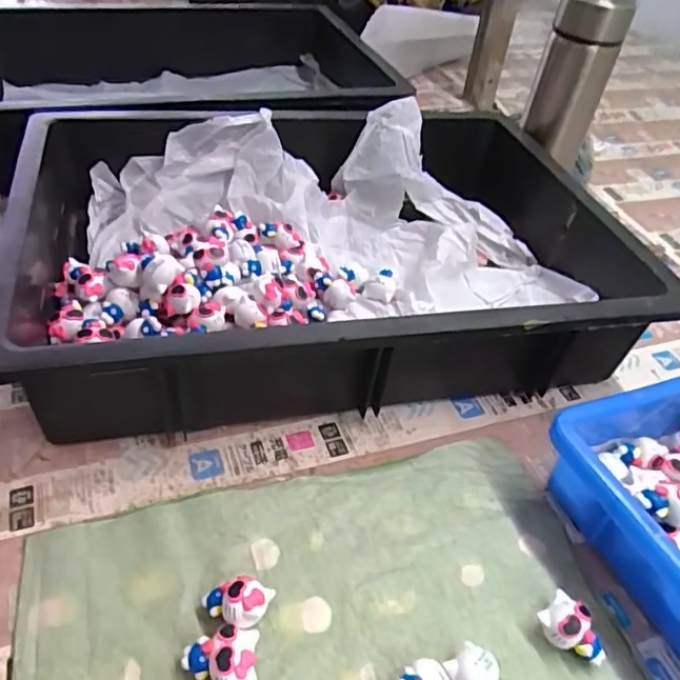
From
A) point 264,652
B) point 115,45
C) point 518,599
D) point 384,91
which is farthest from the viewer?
point 115,45

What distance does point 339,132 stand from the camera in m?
0.59

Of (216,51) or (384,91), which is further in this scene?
(216,51)

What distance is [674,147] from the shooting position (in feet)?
2.78

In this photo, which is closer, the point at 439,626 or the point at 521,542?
the point at 439,626

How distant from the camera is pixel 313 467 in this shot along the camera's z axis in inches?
15.39

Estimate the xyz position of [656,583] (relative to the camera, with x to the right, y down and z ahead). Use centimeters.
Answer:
(16.7, 12.8, 33.0)

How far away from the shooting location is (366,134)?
1.876ft

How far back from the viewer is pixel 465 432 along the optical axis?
1.406 feet

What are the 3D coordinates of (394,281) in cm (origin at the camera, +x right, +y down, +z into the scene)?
(4.5, -4.9, 51.3)

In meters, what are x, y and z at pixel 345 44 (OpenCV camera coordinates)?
(0.008, -0.409, 0.837)

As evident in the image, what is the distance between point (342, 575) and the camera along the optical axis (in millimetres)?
339

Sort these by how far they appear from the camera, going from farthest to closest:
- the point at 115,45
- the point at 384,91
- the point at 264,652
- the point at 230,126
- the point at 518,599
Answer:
the point at 115,45, the point at 384,91, the point at 230,126, the point at 518,599, the point at 264,652

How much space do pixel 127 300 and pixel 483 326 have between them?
0.25m

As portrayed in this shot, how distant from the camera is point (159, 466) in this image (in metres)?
0.38

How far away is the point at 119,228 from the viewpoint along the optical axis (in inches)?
20.91

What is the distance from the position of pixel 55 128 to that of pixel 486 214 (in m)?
0.40

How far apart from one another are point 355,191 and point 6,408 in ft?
1.17

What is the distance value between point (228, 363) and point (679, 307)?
0.30 m

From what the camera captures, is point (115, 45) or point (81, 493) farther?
point (115, 45)

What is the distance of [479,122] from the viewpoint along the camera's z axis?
0.61 meters

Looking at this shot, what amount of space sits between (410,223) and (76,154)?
31.0 cm
